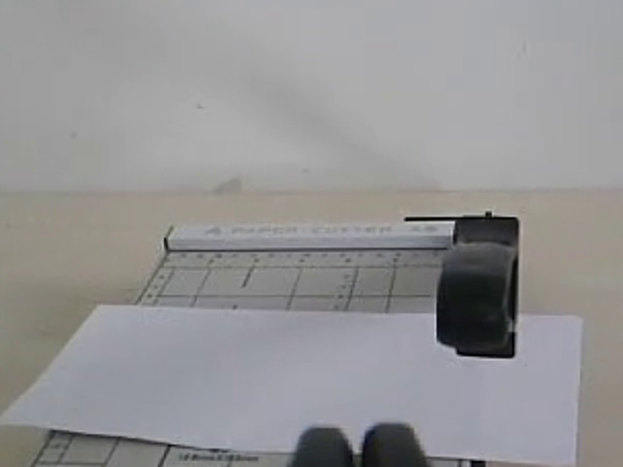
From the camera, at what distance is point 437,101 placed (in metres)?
0.68

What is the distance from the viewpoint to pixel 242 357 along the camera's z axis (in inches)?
18.45

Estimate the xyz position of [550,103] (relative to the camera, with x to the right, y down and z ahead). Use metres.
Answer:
(0.159, -0.087, 0.664)

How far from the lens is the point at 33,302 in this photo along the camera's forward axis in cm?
62.4

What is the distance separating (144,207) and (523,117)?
278 millimetres

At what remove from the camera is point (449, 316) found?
0.25 meters

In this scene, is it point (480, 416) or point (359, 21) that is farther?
point (359, 21)

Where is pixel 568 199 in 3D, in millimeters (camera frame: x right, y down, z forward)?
(174, -23, 674)

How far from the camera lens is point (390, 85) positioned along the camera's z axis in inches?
26.79

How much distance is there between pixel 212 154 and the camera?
0.73 meters

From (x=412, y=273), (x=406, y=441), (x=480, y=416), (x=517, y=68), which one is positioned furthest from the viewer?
(x=517, y=68)

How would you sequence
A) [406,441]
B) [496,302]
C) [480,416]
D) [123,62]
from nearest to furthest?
[406,441] → [496,302] → [480,416] → [123,62]

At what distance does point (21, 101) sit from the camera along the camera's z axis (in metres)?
0.74

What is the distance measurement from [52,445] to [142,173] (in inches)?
13.87

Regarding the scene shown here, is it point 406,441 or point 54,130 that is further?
point 54,130

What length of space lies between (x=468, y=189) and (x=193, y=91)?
205mm

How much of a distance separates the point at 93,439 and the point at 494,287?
23.8cm

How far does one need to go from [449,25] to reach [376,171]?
11.8 centimetres

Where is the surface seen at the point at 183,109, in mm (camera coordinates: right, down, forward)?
(-90, -88, 720)

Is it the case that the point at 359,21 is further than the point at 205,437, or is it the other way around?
the point at 359,21

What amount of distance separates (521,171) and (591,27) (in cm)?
10.9

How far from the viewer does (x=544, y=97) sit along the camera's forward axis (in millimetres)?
663

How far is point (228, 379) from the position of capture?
454 millimetres
